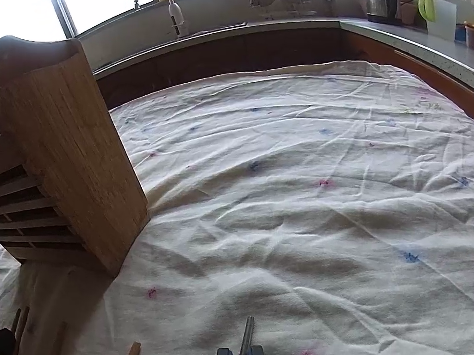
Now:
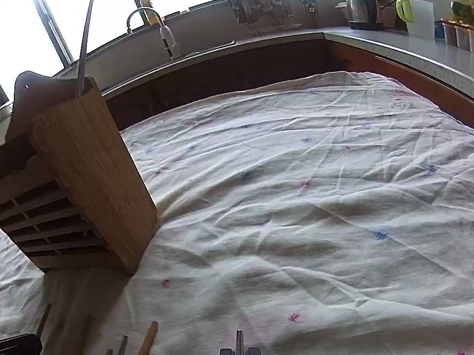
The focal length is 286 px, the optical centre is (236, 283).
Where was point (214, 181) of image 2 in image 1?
[216, 170]
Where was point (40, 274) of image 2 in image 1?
[17, 265]
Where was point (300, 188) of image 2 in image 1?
[318, 188]
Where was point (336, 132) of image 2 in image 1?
[358, 126]
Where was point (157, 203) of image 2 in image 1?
[148, 191]
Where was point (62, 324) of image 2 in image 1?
[35, 330]
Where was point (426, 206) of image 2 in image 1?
[460, 225]
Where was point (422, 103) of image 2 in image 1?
[448, 105]
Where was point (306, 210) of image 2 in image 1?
[325, 215]
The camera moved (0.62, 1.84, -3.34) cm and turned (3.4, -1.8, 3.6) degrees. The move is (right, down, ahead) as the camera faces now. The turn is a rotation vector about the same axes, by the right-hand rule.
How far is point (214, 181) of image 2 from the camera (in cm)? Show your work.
Same point in image 1: (216, 170)
Lens distortion: too large to triangulate
Depth ≈ 25.7 cm
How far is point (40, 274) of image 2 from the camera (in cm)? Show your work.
Same point in image 1: (17, 265)
Lens distortion: too large to triangulate
Depth ≈ 25.8 cm
